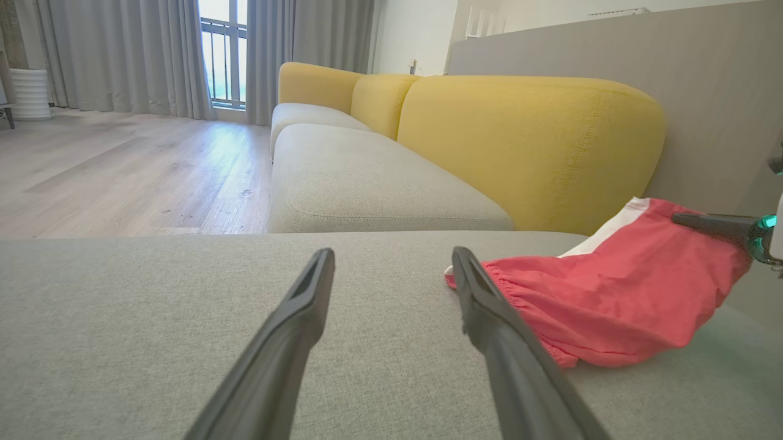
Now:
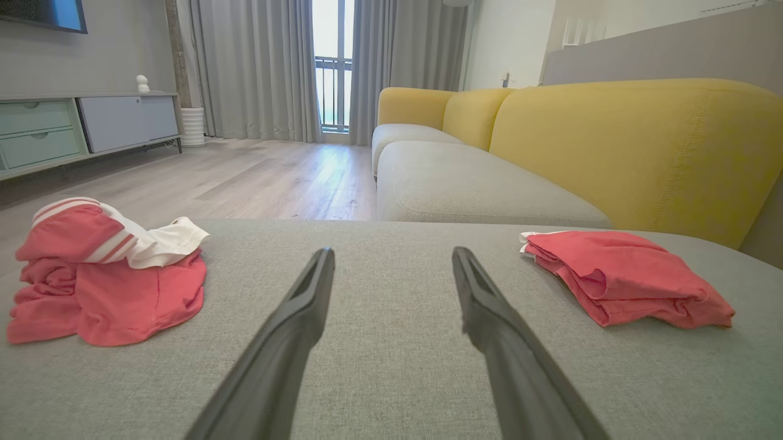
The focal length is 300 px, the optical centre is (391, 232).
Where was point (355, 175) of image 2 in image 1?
[252, 160]
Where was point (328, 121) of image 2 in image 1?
[219, 95]
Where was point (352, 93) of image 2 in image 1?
[248, 65]
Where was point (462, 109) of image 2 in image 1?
[369, 93]
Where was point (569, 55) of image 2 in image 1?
[472, 47]
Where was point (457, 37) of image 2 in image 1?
[365, 16]
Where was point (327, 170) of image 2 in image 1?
[216, 153]
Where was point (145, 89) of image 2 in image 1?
out of view
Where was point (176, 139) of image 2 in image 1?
[5, 110]
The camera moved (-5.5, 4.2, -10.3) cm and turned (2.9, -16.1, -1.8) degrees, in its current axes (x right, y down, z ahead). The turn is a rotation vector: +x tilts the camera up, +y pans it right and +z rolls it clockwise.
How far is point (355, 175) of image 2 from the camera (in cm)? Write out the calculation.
Same point in image 1: (252, 160)
Lens distortion: small
Corrected for the turn = (252, 160) rotated by (-2.9, 16.1, 1.8) degrees = (347, 178)
Disparity in x = 347 - 355 = -8 px, too small to triangulate
Estimated depth ≈ 229.9 cm
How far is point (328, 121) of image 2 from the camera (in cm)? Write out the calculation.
Same point in image 1: (219, 95)
Lens distortion: small
Corrected for the turn = (219, 95) rotated by (-2.9, 16.1, 1.8) degrees = (323, 123)
Disparity in x = 323 - 328 = -5 px, too small to triangulate
Estimated depth ≈ 373.9 cm
